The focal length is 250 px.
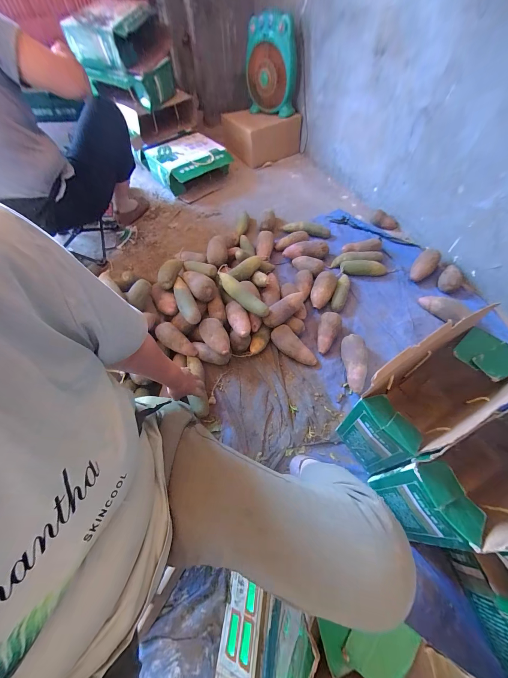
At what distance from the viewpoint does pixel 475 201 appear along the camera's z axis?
0.848 meters

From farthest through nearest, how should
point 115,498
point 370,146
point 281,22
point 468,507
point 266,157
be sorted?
point 266,157
point 370,146
point 281,22
point 468,507
point 115,498

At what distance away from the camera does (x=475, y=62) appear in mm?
721

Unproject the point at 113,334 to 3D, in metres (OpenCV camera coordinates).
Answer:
(-0.138, -0.004, 0.251)

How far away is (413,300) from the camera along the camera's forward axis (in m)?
0.929

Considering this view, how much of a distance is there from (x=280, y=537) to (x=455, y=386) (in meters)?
0.703

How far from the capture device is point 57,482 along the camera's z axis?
19.0 centimetres

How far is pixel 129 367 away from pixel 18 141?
2.231 ft

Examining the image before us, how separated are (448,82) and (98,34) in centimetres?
114.6

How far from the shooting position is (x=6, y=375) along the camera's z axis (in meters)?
0.166

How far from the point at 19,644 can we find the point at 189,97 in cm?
160.7

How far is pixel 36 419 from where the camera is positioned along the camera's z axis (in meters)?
0.180

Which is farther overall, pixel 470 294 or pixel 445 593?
pixel 470 294

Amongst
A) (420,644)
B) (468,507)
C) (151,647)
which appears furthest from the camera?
(151,647)

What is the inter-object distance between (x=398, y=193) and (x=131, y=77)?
3.748ft

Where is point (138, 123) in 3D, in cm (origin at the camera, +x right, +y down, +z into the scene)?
(-50.5, -94.4, 111.6)

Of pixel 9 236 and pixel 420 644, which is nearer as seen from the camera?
pixel 9 236

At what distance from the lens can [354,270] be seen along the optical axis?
1009 mm

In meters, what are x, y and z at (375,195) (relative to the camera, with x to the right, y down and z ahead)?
(0.547, -0.643, 1.144)

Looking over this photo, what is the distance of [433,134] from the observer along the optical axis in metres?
0.875

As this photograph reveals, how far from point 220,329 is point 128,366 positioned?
355mm

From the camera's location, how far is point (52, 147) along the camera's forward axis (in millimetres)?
716

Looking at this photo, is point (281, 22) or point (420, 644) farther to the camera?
point (281, 22)
